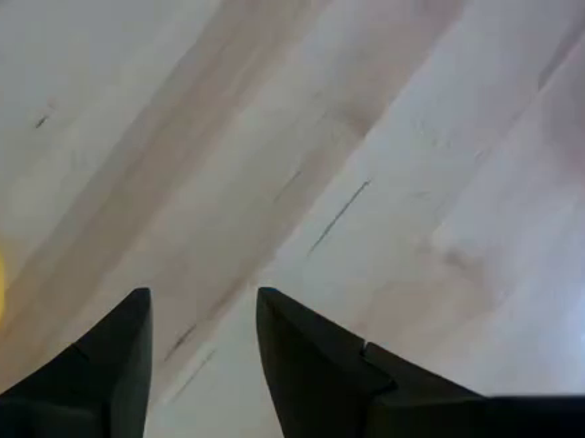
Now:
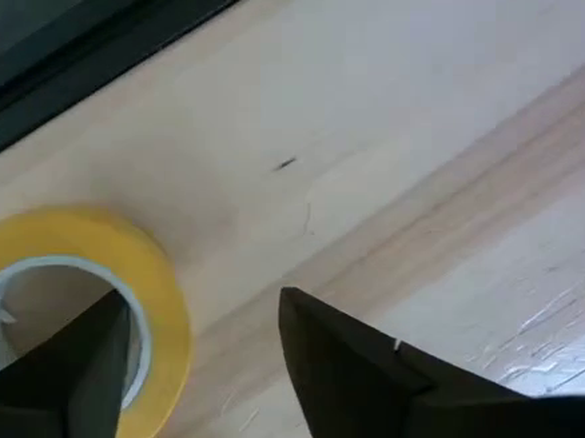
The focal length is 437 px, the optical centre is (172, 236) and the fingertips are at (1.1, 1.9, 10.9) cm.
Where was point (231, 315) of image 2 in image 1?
[37, 253]
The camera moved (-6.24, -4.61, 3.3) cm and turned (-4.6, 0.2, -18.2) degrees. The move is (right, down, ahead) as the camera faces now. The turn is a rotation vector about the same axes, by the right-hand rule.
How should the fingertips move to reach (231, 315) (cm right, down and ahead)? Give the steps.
Match in image 1: (37, 253)
Lens distortion: small
Corrected for the turn = (37, 253) rotated by (4.6, -0.2, 18.2) degrees = (42, 175)
Disparity in x = 42 - 231 = -189 px
Pixels from centre = 42 - 172 = -130 px
Depth = (focal length × move right - pixels from centre × move ahead) / disparity = (437 × (-6.24) - (-130) × 3.3) / (-189) = (-2726.88 - (-429)) / (-189) = -2297.88 / (-189) = 12.2 cm
Right of the camera = (x - centre x) × depth / focal length = (231 - 172) × 12.2 / 437 = 1.6 cm
Down from the camera = (y - centre y) × depth / focal length = (315 - 236) × 12.2 / 437 = 2.2 cm
From the fingertips = (right, down, depth) - fingertips = (1.6, 2.2, 12.2) - (1.1, 1.9, 10.9) = (0.5, 0.3, 1.3) cm
Is that point where the fingertips would close? maybe
